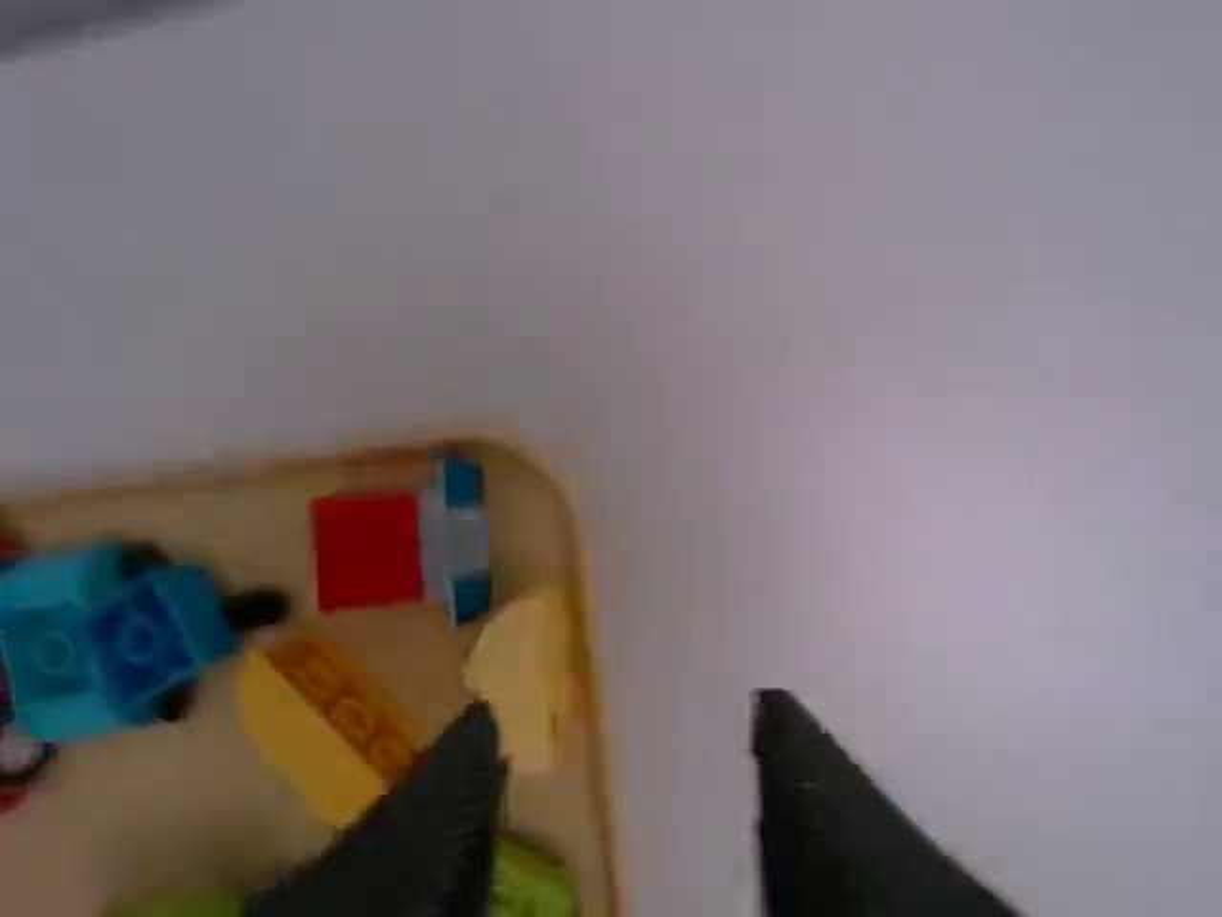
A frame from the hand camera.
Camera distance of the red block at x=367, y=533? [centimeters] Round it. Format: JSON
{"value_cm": 21}
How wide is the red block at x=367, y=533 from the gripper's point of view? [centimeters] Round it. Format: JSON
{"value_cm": 3}
